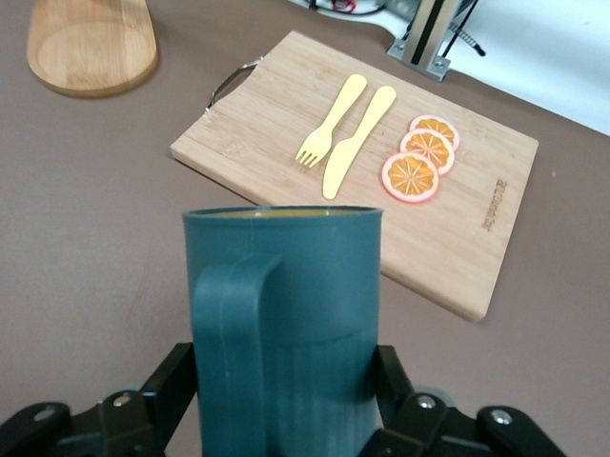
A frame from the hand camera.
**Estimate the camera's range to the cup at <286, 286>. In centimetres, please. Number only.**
11.6

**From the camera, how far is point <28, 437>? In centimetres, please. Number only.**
9.4

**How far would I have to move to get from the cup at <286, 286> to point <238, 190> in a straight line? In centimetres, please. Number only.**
25.1

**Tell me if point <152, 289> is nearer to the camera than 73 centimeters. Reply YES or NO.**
YES

